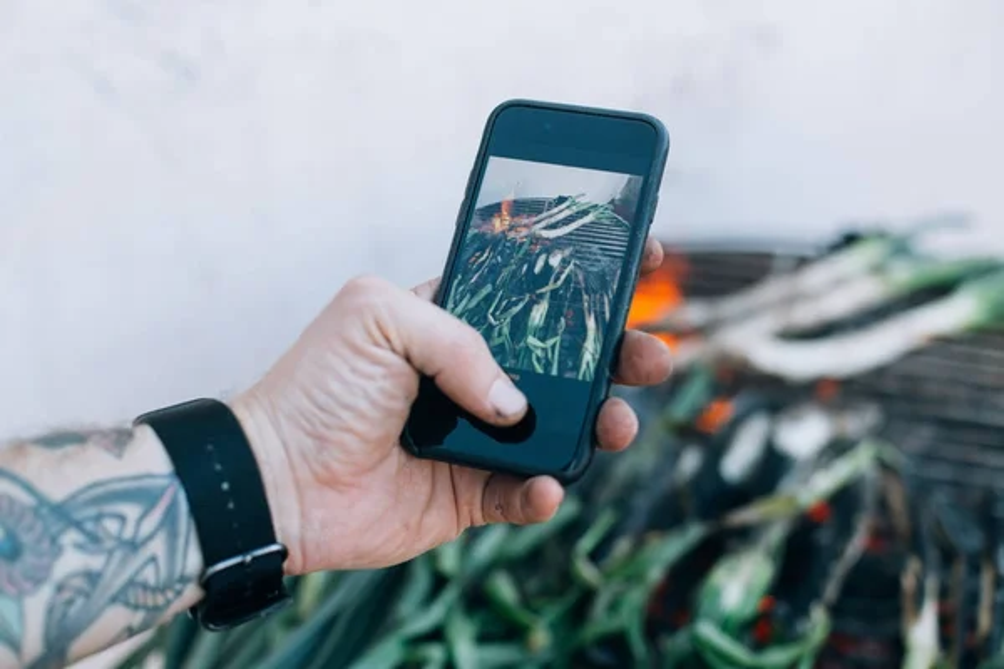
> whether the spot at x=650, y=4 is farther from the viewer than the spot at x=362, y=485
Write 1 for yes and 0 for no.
1
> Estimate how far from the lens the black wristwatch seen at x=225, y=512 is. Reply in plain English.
Maybe 640mm.
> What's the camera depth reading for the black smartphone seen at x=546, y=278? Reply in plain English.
Estimated at 676mm.
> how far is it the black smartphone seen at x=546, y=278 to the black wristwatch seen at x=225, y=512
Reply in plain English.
Around 147mm, point to point.
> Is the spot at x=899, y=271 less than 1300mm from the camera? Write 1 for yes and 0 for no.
1
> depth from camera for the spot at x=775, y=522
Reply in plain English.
Roughly 887mm.
